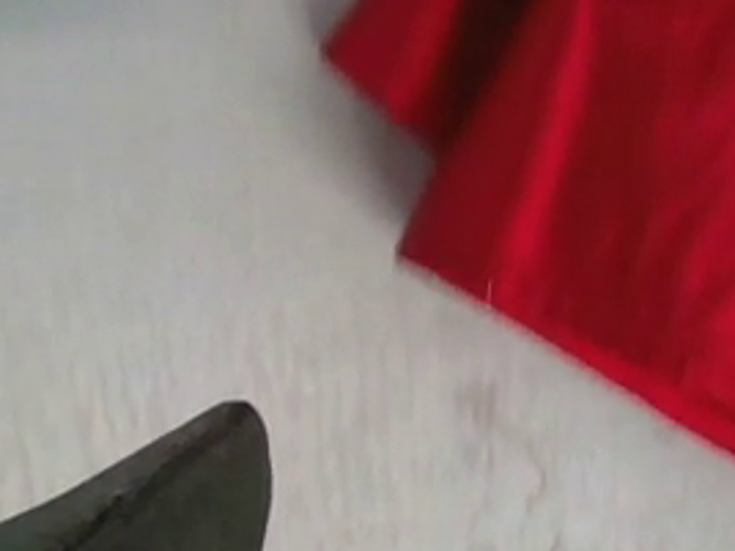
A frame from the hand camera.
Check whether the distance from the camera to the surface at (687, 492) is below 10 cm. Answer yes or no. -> No
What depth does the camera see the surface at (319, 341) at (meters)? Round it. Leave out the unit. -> 0.22
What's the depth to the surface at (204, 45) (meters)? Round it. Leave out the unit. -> 0.19
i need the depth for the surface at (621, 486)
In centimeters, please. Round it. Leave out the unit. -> 28
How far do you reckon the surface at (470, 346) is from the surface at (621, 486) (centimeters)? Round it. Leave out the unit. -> 7
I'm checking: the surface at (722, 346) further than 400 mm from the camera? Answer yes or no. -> No
